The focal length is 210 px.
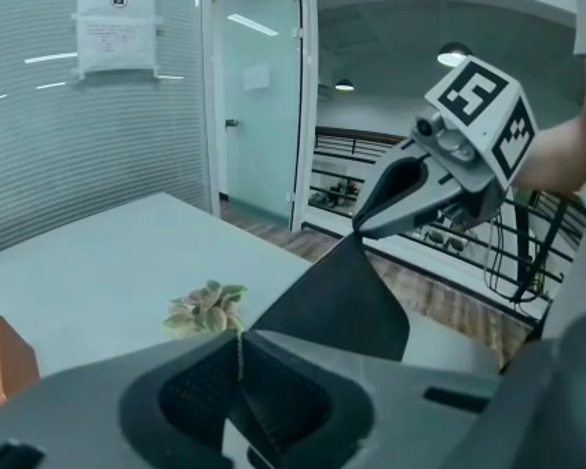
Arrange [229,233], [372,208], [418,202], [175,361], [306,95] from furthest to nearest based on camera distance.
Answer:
[306,95] > [229,233] > [372,208] > [418,202] > [175,361]

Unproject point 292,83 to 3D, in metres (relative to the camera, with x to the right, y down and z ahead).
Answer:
(0.048, -1.241, 1.504)

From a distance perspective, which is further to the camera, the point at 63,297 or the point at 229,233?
the point at 229,233

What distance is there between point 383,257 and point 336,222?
1.879ft

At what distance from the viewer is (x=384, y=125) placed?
3.744 metres

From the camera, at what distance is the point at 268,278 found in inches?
14.14

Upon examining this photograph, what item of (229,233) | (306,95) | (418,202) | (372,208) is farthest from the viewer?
(306,95)

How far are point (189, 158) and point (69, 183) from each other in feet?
1.829

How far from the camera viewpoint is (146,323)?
0.766ft

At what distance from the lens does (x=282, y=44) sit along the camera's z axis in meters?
1.378

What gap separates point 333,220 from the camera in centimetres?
215.5

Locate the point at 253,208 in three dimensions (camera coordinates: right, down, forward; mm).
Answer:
(-430, -293, 2274)

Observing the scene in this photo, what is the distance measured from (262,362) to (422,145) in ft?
0.769

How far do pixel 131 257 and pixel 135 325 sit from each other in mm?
184

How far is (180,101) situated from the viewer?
0.748m

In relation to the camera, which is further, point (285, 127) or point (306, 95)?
point (285, 127)

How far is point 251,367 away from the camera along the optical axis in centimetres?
9.4

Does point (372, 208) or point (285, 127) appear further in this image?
point (285, 127)

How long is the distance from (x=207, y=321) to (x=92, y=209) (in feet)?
2.709

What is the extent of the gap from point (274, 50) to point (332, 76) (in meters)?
3.101

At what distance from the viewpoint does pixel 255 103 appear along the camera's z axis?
1.738 metres

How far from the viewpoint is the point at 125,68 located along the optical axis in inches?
19.12

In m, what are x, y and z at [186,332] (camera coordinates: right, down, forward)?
(-0.107, 0.105, 0.187)
